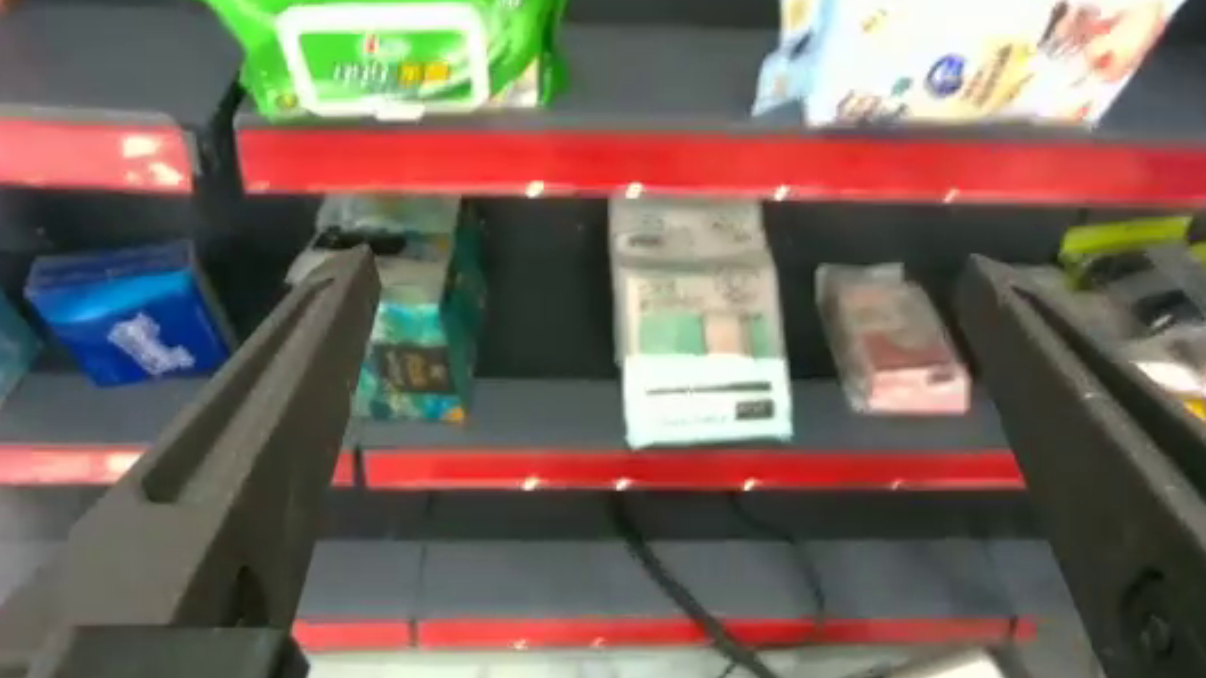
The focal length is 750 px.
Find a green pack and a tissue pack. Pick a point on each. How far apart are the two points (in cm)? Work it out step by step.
Green pack: at (391, 26), depth ≈ 42.5 cm
Tissue pack: at (126, 302), depth ≈ 74.5 cm
Difference across the image ≈ 38.8 cm
Depth difference = 74.5 - 42.5 = 32.0 cm
Straight-line distance = √(difference across the image² + depth difference²) = √(38.8² + 32.0²) = 50.3 cm
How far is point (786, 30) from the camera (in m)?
0.455
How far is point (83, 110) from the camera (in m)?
0.472
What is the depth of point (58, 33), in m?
0.535
